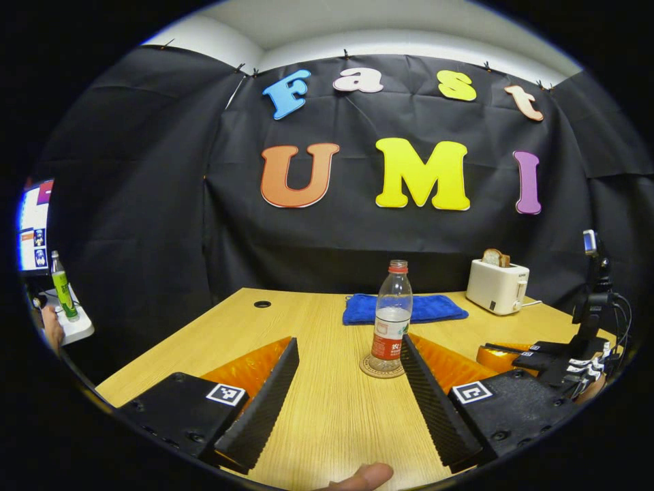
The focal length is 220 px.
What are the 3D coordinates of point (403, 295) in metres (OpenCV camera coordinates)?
(0.111, 0.084, 0.297)

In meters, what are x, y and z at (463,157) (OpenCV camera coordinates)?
(0.487, -0.373, 0.623)

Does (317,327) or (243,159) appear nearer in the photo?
(317,327)

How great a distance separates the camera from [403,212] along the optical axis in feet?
2.21

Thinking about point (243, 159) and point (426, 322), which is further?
point (243, 159)

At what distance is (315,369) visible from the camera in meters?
0.32

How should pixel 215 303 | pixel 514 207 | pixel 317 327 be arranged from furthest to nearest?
pixel 215 303 → pixel 514 207 → pixel 317 327

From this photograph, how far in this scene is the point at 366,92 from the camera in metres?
0.67

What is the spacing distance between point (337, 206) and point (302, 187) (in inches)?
5.96

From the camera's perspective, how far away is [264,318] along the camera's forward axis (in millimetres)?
516

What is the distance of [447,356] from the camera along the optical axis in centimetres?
9.7

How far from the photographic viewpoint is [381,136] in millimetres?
670

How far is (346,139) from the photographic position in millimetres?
703

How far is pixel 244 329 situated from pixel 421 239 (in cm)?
60.0

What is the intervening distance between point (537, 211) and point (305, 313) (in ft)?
3.20

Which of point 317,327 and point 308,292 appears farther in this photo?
point 308,292

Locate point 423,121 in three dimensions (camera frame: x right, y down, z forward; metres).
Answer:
(0.345, -0.541, 0.638)

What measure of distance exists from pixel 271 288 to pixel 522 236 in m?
1.02

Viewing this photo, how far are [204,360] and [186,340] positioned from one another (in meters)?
0.09

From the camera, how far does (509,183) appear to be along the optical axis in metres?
0.59

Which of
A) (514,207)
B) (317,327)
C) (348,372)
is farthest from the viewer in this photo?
(514,207)

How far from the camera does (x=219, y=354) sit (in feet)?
1.07

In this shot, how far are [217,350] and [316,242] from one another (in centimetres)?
48.8
